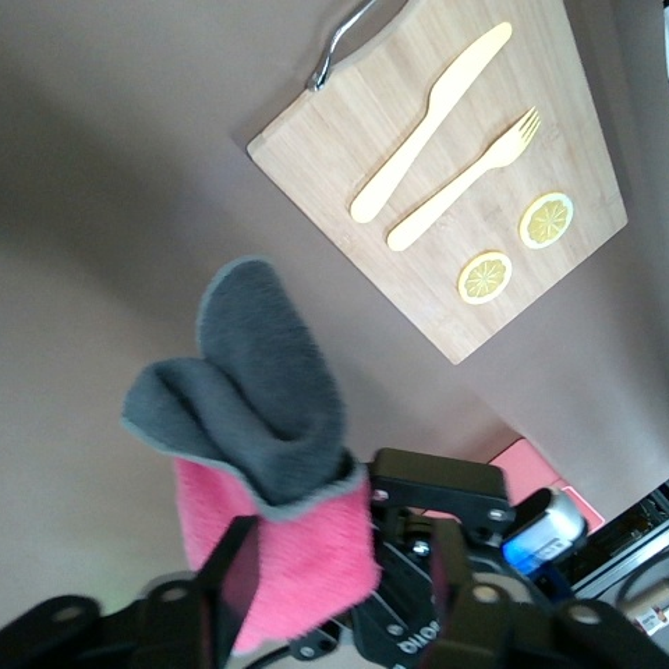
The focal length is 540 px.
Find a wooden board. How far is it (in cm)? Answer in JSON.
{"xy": [324, 147], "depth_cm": 39.0}
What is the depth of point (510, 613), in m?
0.110
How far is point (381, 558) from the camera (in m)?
0.234
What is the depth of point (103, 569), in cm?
60.0
